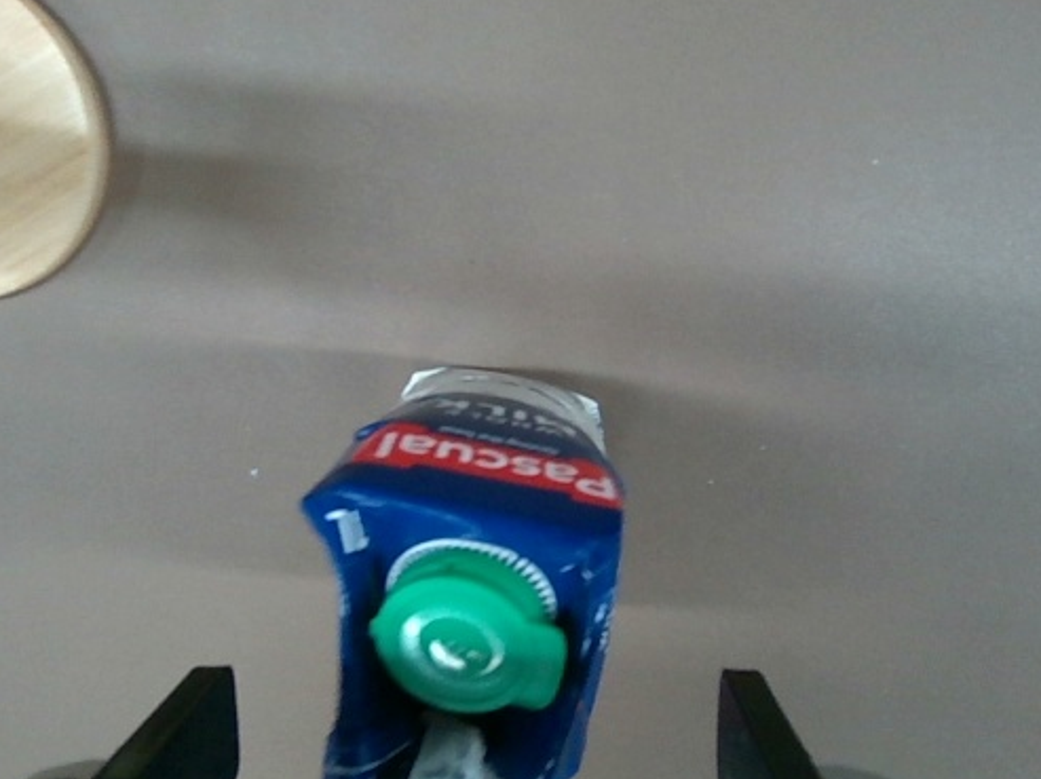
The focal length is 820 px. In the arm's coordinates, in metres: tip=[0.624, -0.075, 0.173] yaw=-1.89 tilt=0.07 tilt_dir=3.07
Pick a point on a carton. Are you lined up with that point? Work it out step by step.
Carton: pixel (480, 526)
Going straight down, the gripper lands at: (476, 717)
Offset right in the image: about 0.002 m
Offset up in the image: about 0.042 m
Image right, in the arm's axes = (cos(yaw), sin(yaw)) = (cos(-1.89), sin(-1.89)) = (-0.314, -0.949)
Image up, in the arm's axes = (-sin(yaw), cos(yaw)) = (0.949, -0.314)
Move = offset right * image right + offset up * image up = 0.002 * (-0.314, -0.949) + 0.042 * (0.949, -0.314) = (0.039, -0.015) m
Goal = tip + move = (0.624, -0.075) + (0.039, -0.015) = (0.663, -0.090) m
Distance to move = sqrt(0.039^2 + (-0.015)^2) = 0.042 m
Lined up (within 0.02 m)? 0.042 >= 0.02, so no
